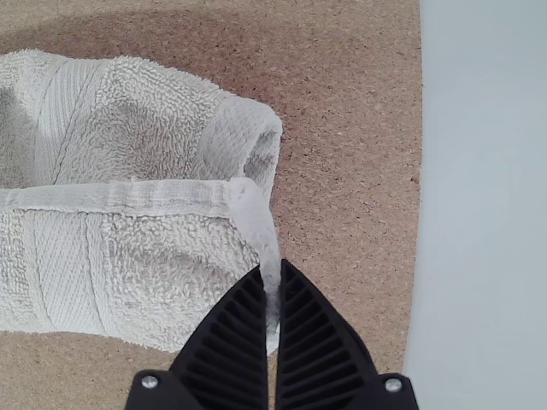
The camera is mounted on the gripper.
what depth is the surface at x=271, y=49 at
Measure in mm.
182 mm

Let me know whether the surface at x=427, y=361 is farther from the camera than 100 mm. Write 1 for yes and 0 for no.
1

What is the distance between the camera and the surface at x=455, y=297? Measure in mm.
193 mm

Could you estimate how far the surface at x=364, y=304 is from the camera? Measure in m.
0.19 m

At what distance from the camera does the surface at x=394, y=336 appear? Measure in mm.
191 mm

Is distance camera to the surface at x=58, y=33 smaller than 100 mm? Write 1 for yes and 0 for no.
0

